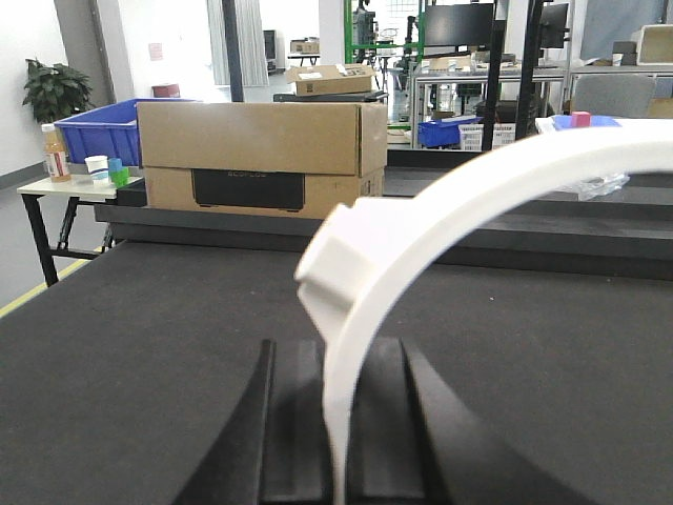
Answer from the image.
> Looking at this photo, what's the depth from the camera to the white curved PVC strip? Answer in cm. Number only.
8.9
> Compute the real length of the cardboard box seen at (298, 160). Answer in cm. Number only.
49.0
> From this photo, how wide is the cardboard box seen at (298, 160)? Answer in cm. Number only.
21.2
